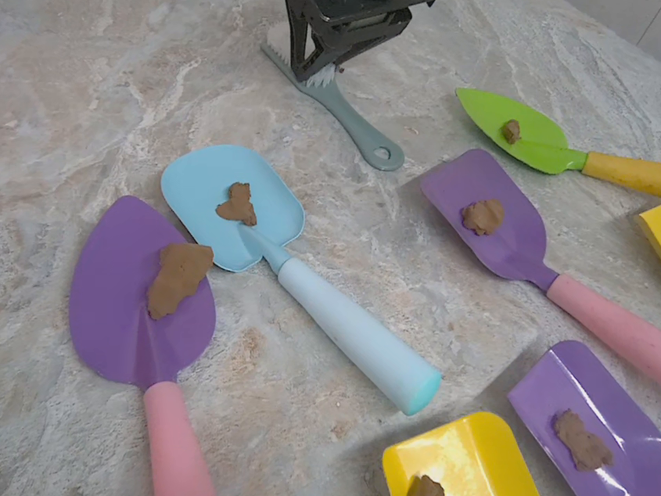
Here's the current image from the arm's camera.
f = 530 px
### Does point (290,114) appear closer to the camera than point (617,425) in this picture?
Nope

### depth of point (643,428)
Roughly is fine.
271 mm

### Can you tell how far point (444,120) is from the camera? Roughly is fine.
422 mm

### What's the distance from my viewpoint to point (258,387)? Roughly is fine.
258 mm

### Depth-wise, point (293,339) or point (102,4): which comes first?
Point (293,339)

